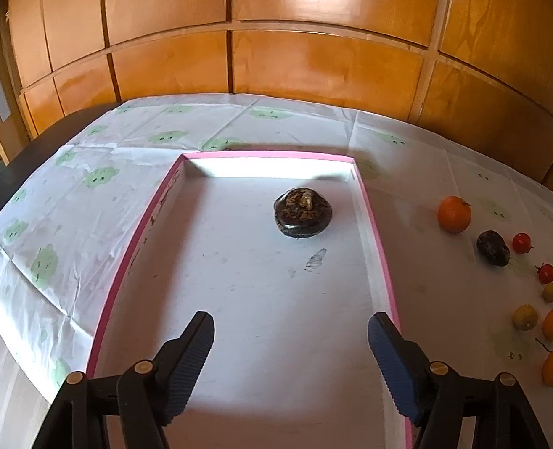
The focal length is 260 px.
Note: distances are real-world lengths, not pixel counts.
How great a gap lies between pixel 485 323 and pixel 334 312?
0.14 metres

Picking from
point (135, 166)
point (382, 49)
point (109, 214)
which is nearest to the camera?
point (109, 214)

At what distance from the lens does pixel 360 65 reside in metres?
0.39

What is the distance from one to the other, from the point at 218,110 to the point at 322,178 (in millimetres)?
256

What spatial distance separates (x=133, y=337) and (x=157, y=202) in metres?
0.12

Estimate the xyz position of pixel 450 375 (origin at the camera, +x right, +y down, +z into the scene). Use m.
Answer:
(0.055, 0.047, 0.057)

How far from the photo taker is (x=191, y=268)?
0.19 meters

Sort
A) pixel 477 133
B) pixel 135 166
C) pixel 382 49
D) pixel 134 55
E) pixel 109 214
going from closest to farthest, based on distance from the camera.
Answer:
pixel 109 214 < pixel 135 166 < pixel 382 49 < pixel 477 133 < pixel 134 55

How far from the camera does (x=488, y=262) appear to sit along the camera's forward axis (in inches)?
8.16

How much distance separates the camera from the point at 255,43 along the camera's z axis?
41.7 centimetres

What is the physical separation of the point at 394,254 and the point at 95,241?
292 mm

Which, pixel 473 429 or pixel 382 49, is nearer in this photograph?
pixel 473 429

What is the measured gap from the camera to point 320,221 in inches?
8.06

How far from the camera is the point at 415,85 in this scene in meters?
0.38

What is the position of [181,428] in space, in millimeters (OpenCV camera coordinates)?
(-60, 121, 112)

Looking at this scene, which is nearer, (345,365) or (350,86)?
(345,365)

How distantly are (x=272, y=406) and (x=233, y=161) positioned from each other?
22.7cm

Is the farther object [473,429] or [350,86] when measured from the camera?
[350,86]

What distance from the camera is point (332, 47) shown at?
385 mm

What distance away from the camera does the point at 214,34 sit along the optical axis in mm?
417

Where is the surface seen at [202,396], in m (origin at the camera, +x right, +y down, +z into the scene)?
(-0.048, 0.104, 0.128)

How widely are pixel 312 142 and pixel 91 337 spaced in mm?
332

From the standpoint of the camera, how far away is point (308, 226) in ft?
0.66
